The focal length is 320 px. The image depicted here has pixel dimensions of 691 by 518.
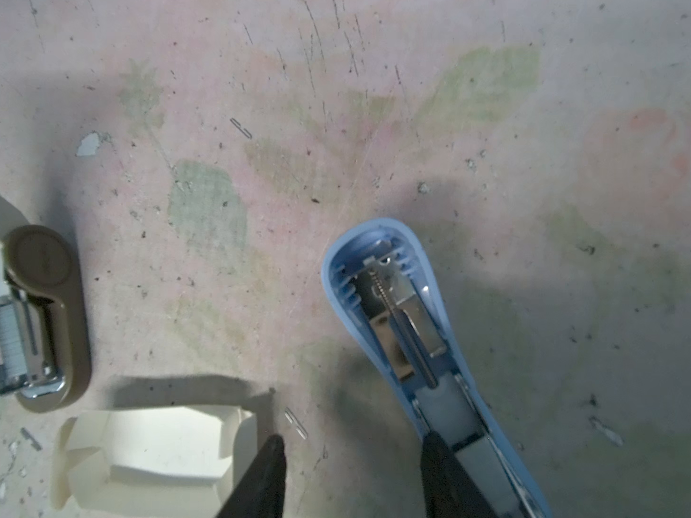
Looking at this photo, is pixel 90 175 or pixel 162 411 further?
pixel 90 175

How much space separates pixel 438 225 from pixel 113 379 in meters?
0.141

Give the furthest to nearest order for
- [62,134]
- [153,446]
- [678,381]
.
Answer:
[62,134] > [153,446] > [678,381]

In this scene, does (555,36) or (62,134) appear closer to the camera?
(555,36)

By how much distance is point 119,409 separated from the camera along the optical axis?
0.125 m

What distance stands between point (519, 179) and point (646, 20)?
2.85 inches

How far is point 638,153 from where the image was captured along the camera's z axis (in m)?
0.114

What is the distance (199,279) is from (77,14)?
135 millimetres

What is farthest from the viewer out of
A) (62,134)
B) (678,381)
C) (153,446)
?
(62,134)

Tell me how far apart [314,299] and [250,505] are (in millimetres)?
66

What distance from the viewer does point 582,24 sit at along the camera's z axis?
0.400ft

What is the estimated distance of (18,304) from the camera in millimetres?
118

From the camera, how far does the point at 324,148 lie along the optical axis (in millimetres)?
130

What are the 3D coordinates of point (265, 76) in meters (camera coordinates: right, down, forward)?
(-0.033, -0.071, 0.137)

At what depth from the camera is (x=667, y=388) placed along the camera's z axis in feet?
0.338

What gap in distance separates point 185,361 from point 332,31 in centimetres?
13.9

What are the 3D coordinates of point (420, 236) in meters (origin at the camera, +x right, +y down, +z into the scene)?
(0.029, -0.007, 0.120)

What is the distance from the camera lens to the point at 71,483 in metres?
0.111

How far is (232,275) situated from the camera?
0.421 ft

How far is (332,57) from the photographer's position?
134 millimetres

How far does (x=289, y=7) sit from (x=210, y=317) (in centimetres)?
12.7

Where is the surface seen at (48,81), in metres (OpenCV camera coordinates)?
(-0.137, -0.076, 0.152)

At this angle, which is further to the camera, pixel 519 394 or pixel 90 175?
pixel 90 175
